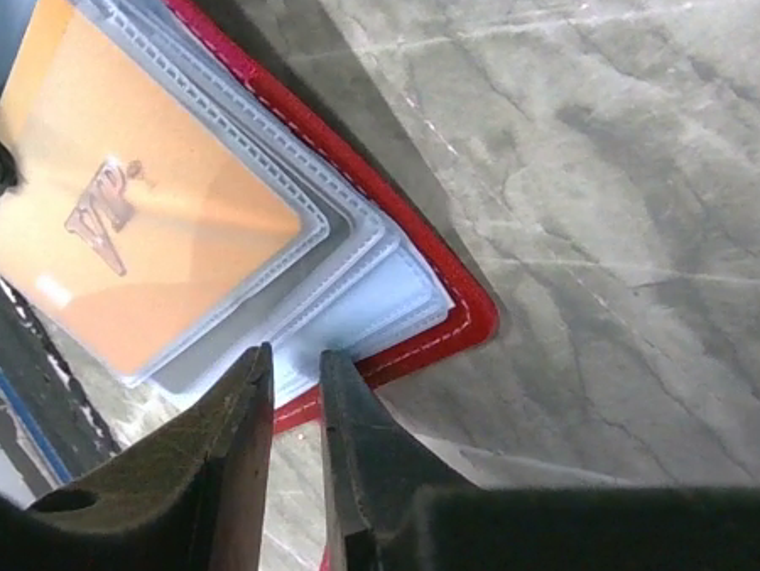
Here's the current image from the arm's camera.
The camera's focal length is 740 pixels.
1. How far back from the lens is the red card holder at (472, 321)? (in cm) Reply in plain English.
Its depth is about 12.4 centimetres.
2. Give the lateral move that would center the gripper on the thin mustard-orange card. (in cm) Reply in plain English.
About 2.9 centimetres to the left, I think.
3. How far forward of the tool tip is the thin mustard-orange card, along the tool axis? (in cm) Reply in plain English.
Something like 1.5 centimetres.
4. By how much, and which way, is the red card holder at (472, 321) off to the side of the gripper? (in cm) Reply in plain English.
About 3.1 centimetres to the right, I think.
